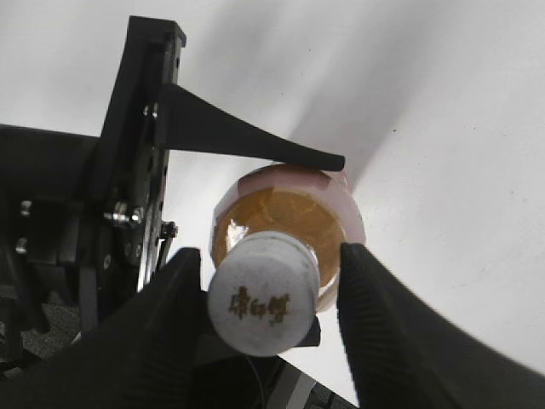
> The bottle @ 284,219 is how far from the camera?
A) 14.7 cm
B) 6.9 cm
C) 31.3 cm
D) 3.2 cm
A
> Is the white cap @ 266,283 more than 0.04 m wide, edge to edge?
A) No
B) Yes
A
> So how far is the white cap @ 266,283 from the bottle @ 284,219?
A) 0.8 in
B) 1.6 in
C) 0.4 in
B
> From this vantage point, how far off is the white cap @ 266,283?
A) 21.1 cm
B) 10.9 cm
B
